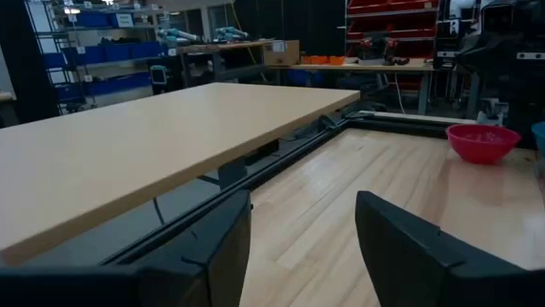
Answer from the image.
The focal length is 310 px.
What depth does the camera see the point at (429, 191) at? 47.4 centimetres
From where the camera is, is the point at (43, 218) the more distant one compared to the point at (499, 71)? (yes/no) No
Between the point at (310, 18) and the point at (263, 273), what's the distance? 483.4 centimetres
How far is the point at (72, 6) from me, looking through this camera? 409.5 centimetres
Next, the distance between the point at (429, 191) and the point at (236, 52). 350.5 centimetres
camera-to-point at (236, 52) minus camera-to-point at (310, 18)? -94.4 centimetres
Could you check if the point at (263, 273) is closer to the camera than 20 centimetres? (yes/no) No
